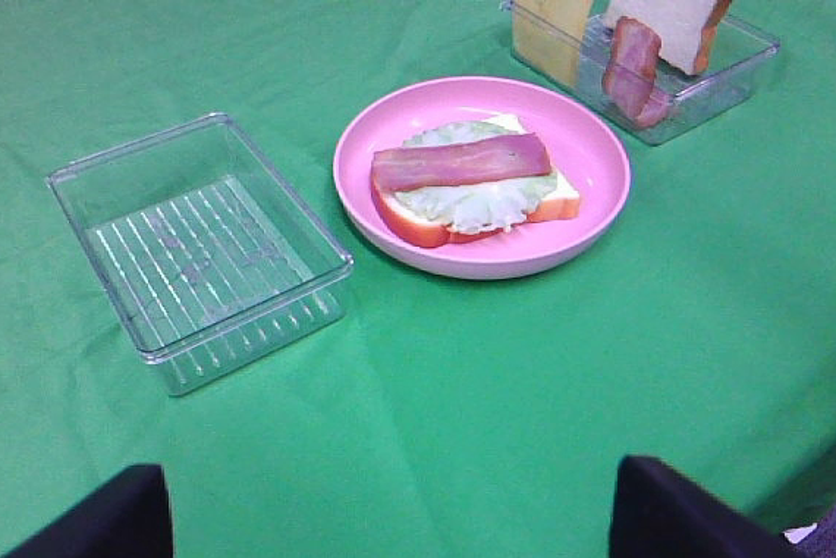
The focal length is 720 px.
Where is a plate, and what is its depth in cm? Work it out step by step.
Position in the image: (585, 147)
Opposite edges: (335, 177), (629, 177)
Apparent span = 629 - 335 = 294 px
Actual span ≈ 20.7 cm
Distance = focal length × actual span / apparent span = 720 × 20.7 / 294 = 50.7 cm
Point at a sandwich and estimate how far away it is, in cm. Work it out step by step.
Position in the image: (471, 179)
Opposite edges: (375, 202), (550, 161)
Apparent span = √((550 - 375)² + (202 - 161)²) = 180 px
Actual span ≈ 12.9 cm
Distance = focal length × actual span / apparent span = 720 × 12.9 / 180 = 51.6 cm
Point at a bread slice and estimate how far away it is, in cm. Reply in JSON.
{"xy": [682, 22], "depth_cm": 62.0}
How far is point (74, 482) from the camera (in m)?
0.394
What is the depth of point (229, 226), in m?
0.524
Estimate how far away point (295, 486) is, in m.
0.390
